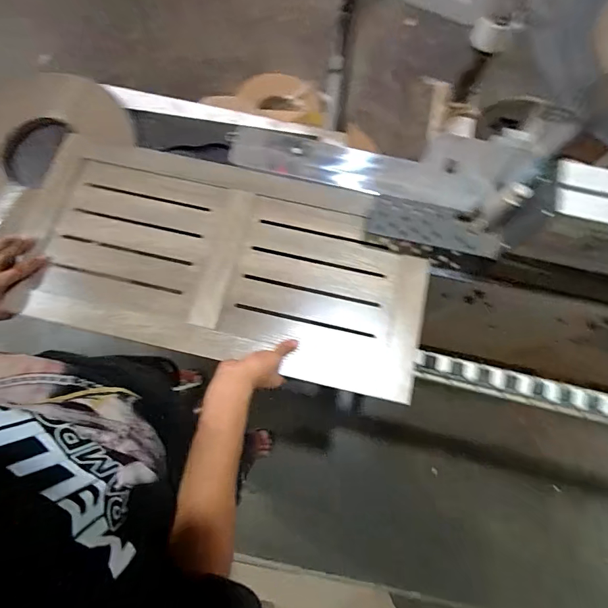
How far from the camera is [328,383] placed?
26.62 inches

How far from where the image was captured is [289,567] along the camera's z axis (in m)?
1.440

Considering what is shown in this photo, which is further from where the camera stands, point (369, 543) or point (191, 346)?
point (369, 543)

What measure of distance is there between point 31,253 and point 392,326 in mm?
665

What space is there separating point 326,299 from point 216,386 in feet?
0.832

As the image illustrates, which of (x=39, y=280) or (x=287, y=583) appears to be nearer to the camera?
(x=39, y=280)

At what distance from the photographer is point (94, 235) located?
74.1 cm

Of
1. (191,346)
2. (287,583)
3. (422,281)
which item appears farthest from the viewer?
(287,583)

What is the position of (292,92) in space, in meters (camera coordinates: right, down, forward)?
(-0.052, -0.964, 1.798)

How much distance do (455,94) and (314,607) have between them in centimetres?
158.4

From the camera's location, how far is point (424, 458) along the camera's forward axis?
1.546 m

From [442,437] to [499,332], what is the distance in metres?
0.674

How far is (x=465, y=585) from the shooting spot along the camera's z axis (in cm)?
143.6

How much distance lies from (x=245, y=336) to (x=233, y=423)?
16.7 cm

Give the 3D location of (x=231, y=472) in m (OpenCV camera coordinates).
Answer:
(-0.097, 0.224, 0.525)

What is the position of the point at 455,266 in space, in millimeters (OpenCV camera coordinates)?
(293, -73, 765)

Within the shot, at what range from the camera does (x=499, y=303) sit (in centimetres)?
89.5

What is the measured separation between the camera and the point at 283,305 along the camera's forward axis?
717 millimetres

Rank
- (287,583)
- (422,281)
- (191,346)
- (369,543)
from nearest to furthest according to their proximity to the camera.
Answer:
(191,346), (422,281), (287,583), (369,543)

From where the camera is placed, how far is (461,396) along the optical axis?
1.610 meters

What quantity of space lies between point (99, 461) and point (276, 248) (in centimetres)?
50.4

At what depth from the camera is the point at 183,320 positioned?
2.276 feet

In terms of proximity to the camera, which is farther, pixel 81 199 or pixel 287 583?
pixel 287 583
